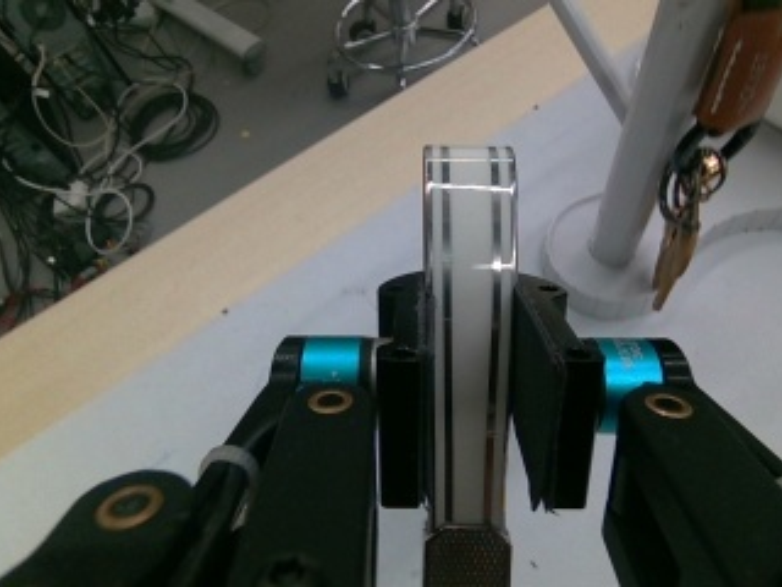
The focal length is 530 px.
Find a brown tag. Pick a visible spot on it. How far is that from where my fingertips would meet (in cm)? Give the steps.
Where the fingertips would meet: at (464, 323), depth ≈ 11.2 cm
Brown tag: at (763, 33), depth ≈ 11.8 cm
Ahead = object depth − fingertip depth = 11.8 − 11.2 = 0.6 cm
Right of the fingertips ≈ 6.8 cm
Down from the fingertips ≈ -6.5 cm
Total distance = √(ahead² + right² + down²) = √(0.6² + 6.8² + (-6.5)²) = 9.4 cm
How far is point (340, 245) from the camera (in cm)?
26.7
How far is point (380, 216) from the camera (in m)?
0.273
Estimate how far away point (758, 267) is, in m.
0.232
